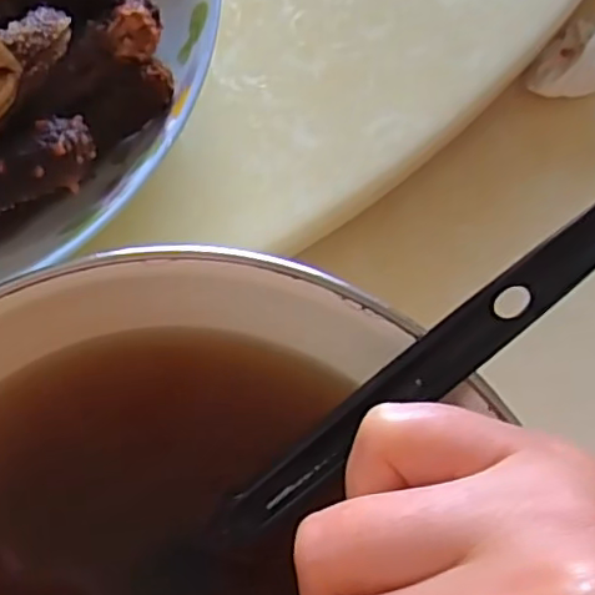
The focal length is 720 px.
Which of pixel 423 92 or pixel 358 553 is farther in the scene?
pixel 423 92

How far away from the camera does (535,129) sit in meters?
0.29

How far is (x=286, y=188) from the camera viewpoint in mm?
238

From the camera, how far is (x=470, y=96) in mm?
252

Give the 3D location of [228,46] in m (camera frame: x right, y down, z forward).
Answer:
(-0.024, -0.083, 0.248)

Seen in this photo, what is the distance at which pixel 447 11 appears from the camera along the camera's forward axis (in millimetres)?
261

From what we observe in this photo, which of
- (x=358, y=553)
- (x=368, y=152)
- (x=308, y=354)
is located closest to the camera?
(x=358, y=553)

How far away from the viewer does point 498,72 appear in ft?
0.84

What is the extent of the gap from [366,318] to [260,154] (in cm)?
8.1

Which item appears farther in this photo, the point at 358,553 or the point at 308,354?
the point at 308,354

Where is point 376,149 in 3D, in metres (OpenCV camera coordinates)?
(0.023, -0.047, 0.243)

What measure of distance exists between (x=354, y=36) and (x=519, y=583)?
189 mm

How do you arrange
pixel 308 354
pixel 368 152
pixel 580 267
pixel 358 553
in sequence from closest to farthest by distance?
pixel 358 553 → pixel 580 267 → pixel 308 354 → pixel 368 152

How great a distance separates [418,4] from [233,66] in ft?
0.21

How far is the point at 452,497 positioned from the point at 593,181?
18.8cm

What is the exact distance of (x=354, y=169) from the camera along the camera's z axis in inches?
9.50

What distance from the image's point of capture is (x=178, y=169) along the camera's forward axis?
23.4 centimetres

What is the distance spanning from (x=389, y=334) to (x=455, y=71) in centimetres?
11.0

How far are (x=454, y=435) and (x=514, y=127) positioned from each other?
0.579ft

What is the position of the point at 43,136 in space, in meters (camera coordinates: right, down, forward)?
(-0.067, -0.043, 0.185)

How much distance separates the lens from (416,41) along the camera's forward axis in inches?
10.11

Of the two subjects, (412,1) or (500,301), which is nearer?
(500,301)

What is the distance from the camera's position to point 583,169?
29.2 cm
